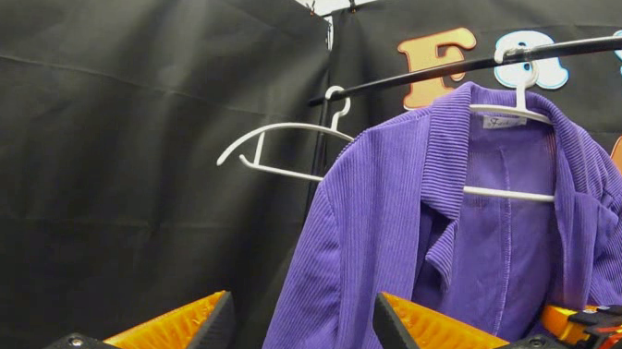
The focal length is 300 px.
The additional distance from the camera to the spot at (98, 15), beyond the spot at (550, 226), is 10.9 inches.
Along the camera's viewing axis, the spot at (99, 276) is 21.0 inches out.
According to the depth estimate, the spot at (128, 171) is 24.1 inches from the camera.
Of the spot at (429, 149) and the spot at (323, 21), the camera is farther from the spot at (323, 21).
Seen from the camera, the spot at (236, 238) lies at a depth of 32.0 inches.
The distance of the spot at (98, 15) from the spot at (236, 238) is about 32.5 inches.
